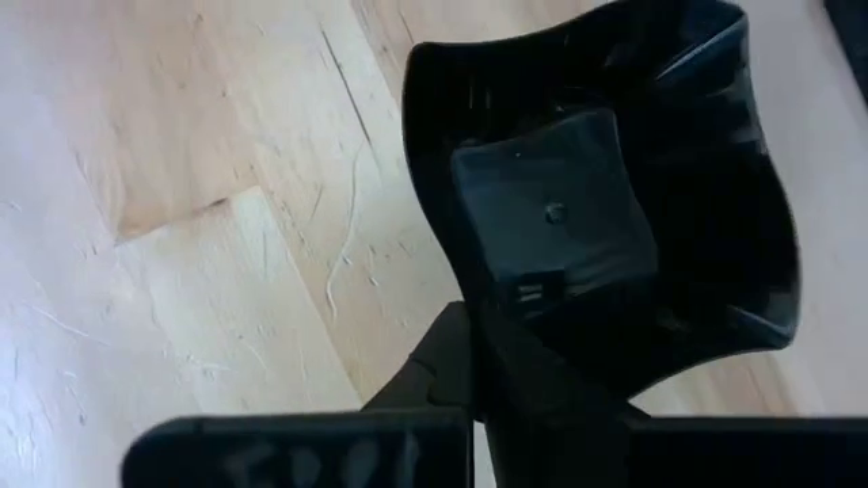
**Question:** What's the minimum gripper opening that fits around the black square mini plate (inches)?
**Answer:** 1.9 inches

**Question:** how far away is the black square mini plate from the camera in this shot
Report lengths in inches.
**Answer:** 5.2 inches

